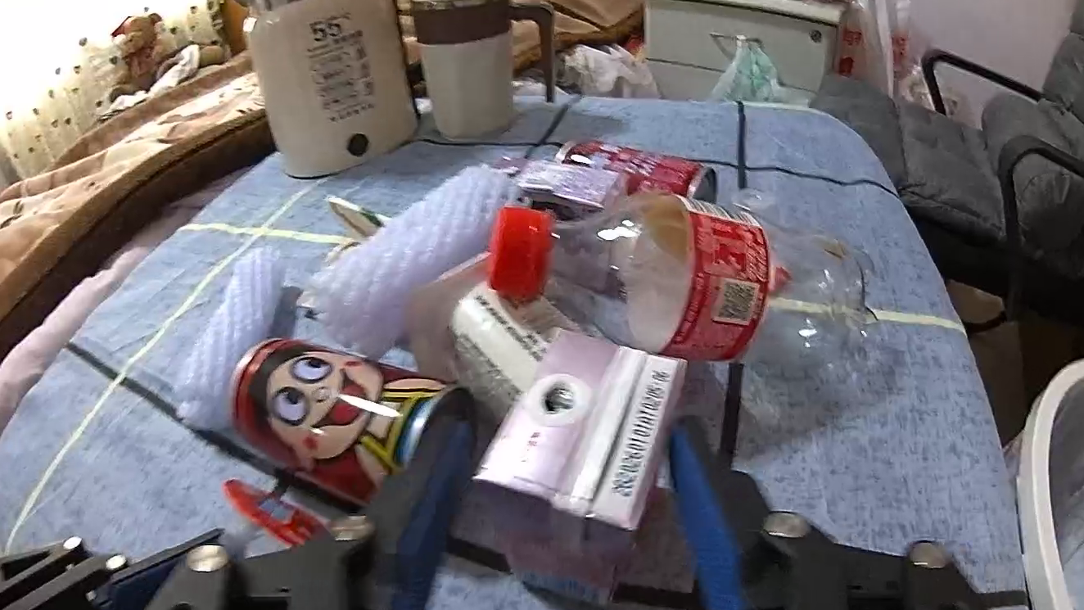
Relative to the camera, is the red cap at (522, 250) closer or farther than the tilted pink milk carton at (584, 451)? Return JSON.
Answer: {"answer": "farther"}
Which way in the image, up or down, should the robot move the red cap at (522, 250) to put it at the tilted pink milk carton at (584, 451)? Return JSON.
Answer: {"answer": "down"}
width of the red cap at (522, 250) more than 3.5 cm? Return JSON.
Answer: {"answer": false}
